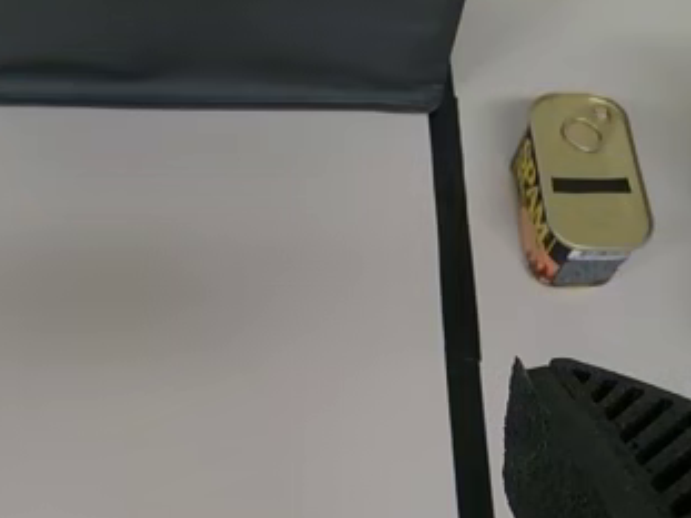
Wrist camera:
Input: How far into the scene is the point at [512, 356], counting from the camera? No need to be exact.
Output: 48 centimeters
Input: Please tell me the depth of the point at [358, 305] as seen from the camera. No need to be exact.
Output: 49 centimeters
Input: Depth reading at the point at [369, 178]? No need to be exact.
Output: 53 centimeters
Input: How long would a straight line from the point at [369, 178] to the point at [358, 305] be? No need to be exact.
Output: 8 centimeters
Input: the point at [601, 396] further from lens than the point at [465, 312]
Reply YES or NO.
Output: NO
Input: Let me know the depth of the point at [56, 427]. No need to be exact.
Output: 44 centimeters
Input: What is the direct line distance between the point at [465, 312] and the point at [512, 356]? No need to be exact.
Output: 4 centimeters
